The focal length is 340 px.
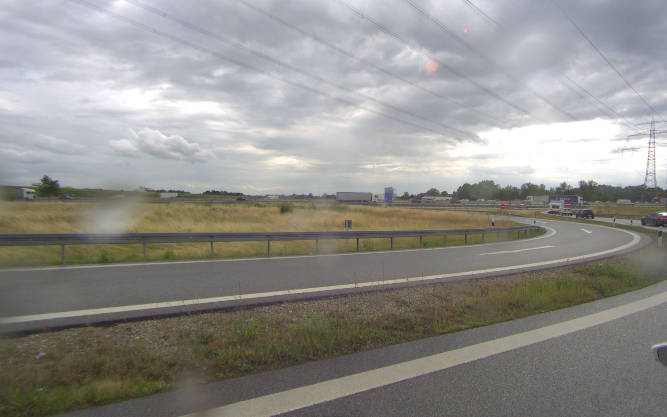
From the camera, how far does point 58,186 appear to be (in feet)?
238

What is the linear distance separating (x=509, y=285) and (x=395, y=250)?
6.80 meters

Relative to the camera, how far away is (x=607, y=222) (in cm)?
3750

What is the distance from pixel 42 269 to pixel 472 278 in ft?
31.6

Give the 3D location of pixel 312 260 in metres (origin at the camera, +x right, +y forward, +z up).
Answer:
(-0.67, 9.79, -1.37)

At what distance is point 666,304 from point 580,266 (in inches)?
139

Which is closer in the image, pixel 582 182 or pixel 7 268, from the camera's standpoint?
pixel 7 268

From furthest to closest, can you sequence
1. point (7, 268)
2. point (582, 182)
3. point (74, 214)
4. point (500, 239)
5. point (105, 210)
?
1. point (582, 182)
2. point (105, 210)
3. point (74, 214)
4. point (500, 239)
5. point (7, 268)

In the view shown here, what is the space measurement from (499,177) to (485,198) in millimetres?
3691

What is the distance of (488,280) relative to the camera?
747 centimetres

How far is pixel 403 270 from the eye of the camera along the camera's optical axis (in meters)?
8.02

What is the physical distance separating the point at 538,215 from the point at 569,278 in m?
53.5

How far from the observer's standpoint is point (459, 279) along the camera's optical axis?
7.46 m

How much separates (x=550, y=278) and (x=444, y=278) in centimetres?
222

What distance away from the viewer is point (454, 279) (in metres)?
7.73

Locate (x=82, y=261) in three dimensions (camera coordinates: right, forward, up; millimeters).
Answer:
(-6736, 9077, -1298)

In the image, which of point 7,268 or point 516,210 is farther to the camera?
point 516,210

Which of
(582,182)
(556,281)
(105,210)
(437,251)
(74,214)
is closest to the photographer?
(556,281)

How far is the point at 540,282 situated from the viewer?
7.07 m

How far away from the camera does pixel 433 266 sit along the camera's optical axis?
899 cm

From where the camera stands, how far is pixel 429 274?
310 inches

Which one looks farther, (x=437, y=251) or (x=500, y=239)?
(x=500, y=239)

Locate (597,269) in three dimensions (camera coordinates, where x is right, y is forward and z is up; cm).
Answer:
(694, 908, -149)
